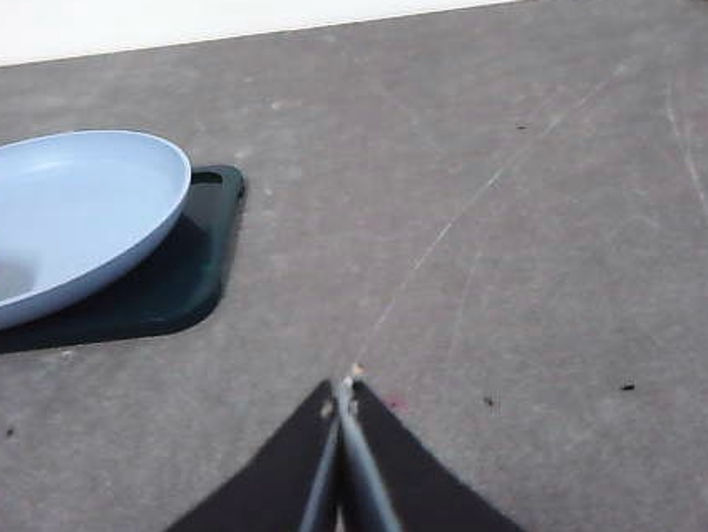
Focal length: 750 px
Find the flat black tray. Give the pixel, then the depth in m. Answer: (x=194, y=280), 0.386 m
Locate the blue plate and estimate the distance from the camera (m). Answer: (x=87, y=198), 0.459 m
